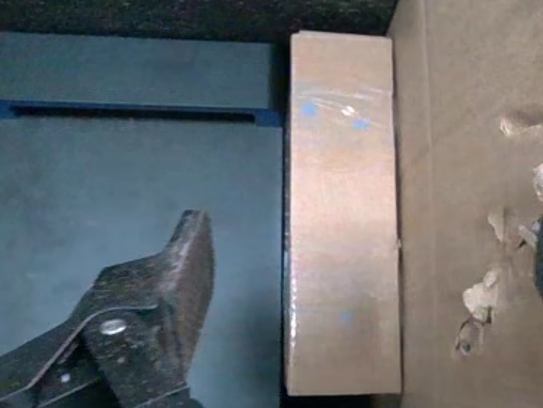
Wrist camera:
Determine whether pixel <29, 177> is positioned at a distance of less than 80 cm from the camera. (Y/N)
Y.
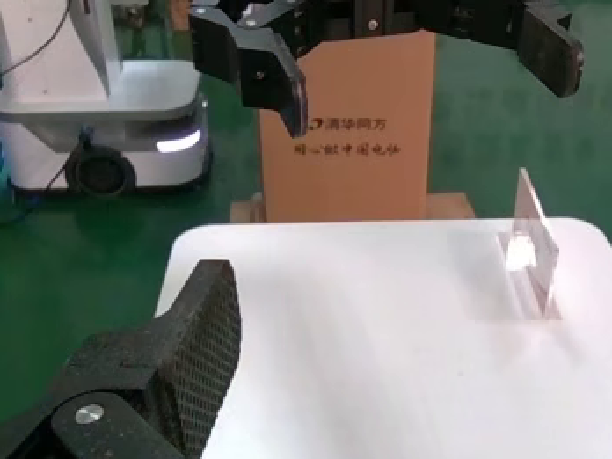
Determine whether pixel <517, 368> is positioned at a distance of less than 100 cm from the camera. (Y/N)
Y.
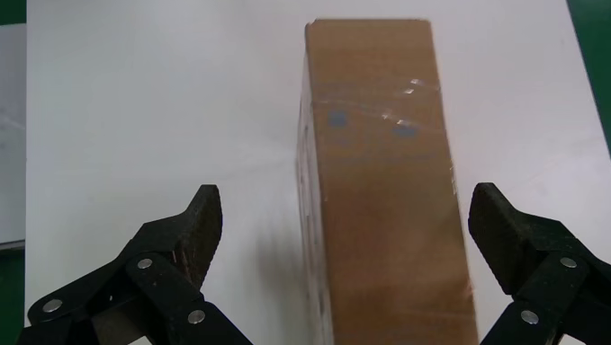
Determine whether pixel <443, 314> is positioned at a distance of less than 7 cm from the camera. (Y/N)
N.
